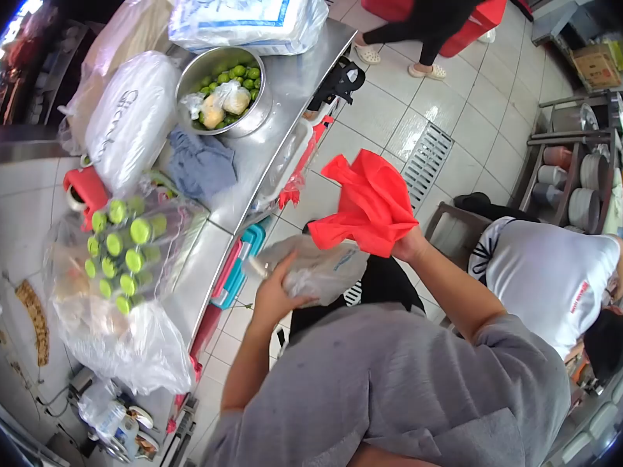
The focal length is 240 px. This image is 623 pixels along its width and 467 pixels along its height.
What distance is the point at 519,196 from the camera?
1.094 meters

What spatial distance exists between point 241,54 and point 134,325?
70.4 cm

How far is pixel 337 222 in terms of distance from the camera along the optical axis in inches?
15.00

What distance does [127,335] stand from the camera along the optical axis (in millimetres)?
463

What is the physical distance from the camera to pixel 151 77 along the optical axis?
0.957 ft

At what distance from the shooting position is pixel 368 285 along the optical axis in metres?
0.719

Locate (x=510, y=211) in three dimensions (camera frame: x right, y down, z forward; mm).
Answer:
(1278, -145, 1138)

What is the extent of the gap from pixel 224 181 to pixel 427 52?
1.179 meters

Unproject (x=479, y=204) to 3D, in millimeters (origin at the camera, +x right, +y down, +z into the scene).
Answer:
(1001, -175, 1166)

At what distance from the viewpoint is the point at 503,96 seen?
100.2 centimetres

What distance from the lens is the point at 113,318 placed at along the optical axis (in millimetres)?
447

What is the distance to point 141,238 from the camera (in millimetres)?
316

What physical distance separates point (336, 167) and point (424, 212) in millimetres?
1033

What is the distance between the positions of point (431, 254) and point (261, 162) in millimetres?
381

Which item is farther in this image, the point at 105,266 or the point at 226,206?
the point at 226,206

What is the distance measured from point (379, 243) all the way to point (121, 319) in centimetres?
65.3

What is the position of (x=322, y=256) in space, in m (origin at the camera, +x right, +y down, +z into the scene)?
(0.025, 0.052, 0.547)

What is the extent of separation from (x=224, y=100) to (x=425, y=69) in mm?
1188

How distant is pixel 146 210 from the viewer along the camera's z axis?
37.4 centimetres

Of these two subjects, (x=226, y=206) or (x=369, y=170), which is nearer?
(x=369, y=170)
